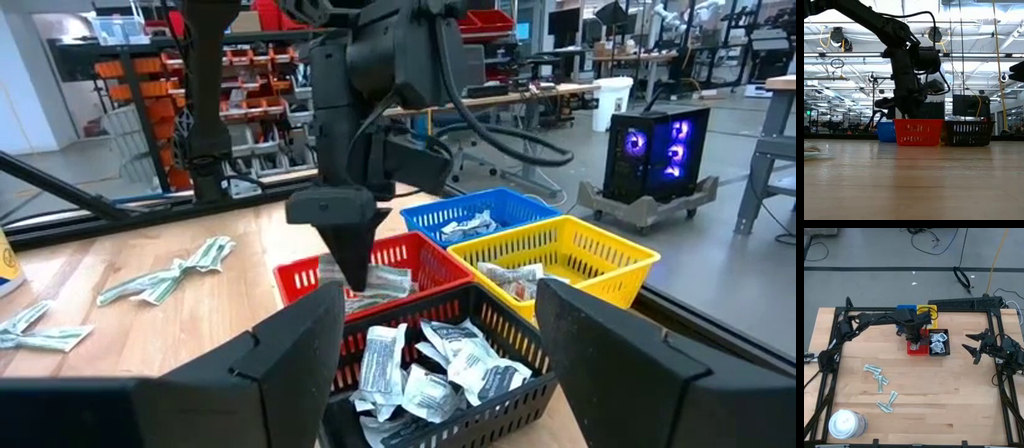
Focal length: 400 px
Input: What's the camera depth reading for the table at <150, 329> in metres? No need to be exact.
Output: 0.4
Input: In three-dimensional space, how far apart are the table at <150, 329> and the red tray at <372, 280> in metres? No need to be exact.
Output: 0.2
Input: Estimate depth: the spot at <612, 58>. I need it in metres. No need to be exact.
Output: 4.5
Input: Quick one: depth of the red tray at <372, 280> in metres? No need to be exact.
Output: 0.4
